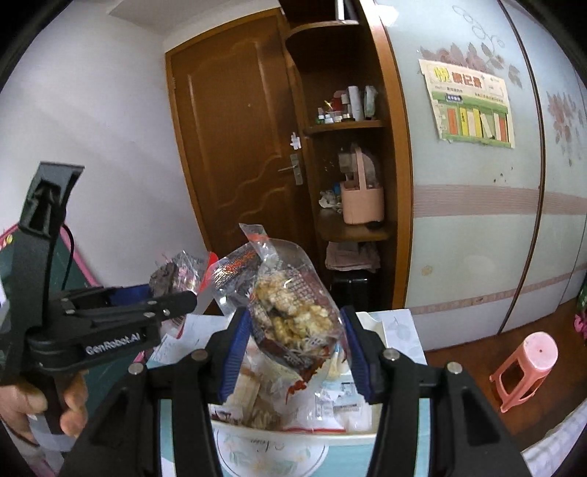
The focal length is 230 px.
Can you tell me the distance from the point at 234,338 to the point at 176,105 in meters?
1.710

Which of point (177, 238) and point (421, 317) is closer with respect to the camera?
point (421, 317)

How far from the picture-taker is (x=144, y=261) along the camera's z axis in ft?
3.411

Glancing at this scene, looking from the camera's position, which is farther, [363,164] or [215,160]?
[215,160]

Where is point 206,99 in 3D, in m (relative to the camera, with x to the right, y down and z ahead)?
(-0.576, -1.000, 1.137)

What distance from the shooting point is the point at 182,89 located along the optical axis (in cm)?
110.2

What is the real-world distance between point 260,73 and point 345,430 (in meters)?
1.568

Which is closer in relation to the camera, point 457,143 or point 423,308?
point 457,143

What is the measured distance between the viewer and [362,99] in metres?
0.715

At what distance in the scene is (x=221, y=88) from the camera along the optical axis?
1.095 m

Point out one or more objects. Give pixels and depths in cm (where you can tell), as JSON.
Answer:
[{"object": "bin", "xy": [382, 323], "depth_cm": 37.5}, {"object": "pink stool", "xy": [528, 363]}]

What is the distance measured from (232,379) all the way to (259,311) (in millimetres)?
41

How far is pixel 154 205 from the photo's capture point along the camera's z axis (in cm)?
112.6

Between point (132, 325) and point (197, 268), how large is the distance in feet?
0.325

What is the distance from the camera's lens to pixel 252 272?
0.146 meters

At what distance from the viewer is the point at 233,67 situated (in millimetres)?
1013

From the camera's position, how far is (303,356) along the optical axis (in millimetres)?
99

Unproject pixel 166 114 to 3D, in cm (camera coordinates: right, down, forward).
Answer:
(-86.6, -93.8, 112.9)
